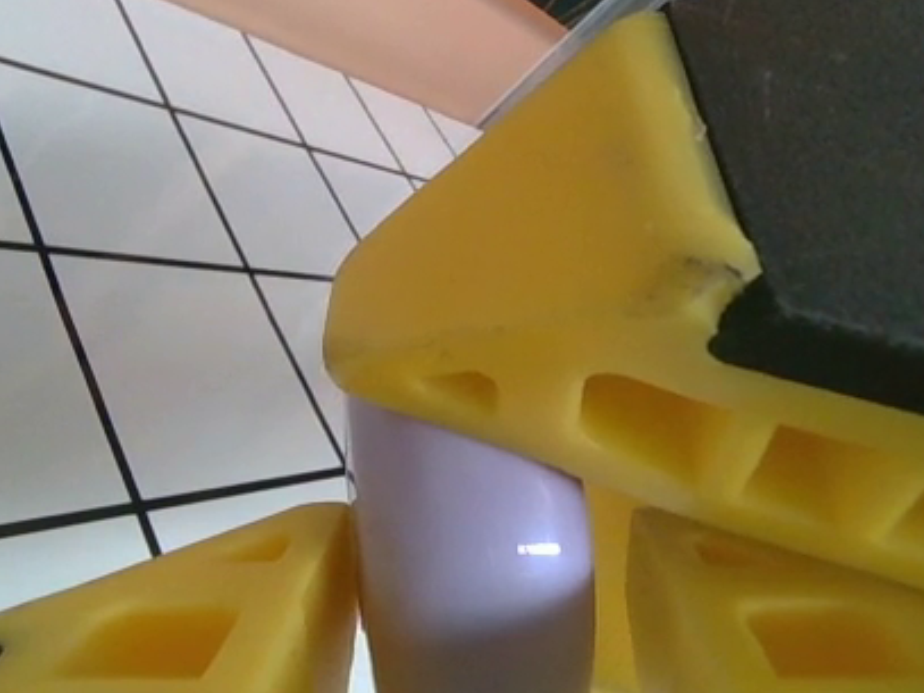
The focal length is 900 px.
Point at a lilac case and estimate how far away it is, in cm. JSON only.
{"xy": [466, 571], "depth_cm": 7.1}
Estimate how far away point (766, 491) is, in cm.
6.8
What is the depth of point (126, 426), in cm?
28.8
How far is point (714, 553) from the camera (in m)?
0.08
